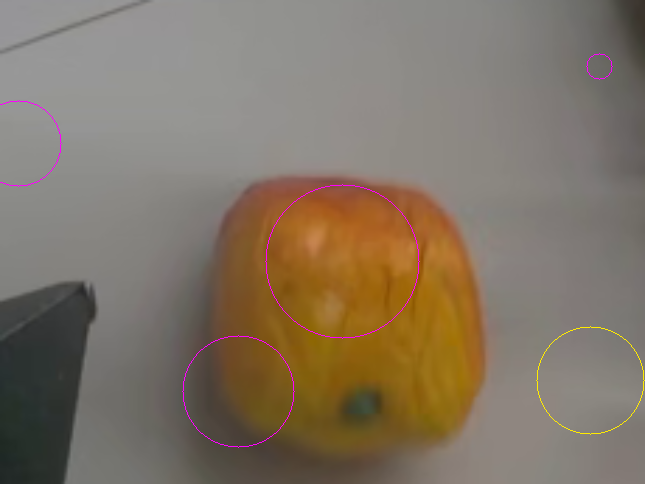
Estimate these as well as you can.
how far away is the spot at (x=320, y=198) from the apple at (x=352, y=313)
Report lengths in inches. 1.0 inches
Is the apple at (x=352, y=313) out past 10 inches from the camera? nope
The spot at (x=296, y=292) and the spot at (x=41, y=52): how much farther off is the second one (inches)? 2.9 inches
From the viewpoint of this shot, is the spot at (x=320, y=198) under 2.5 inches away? nope
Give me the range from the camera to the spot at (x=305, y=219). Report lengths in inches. 5.9 inches
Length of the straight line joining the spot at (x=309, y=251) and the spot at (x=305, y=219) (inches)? 0.3 inches
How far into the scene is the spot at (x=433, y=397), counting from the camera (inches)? 5.5 inches
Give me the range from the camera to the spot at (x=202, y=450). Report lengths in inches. 6.2 inches
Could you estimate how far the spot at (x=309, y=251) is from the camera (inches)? 5.7 inches
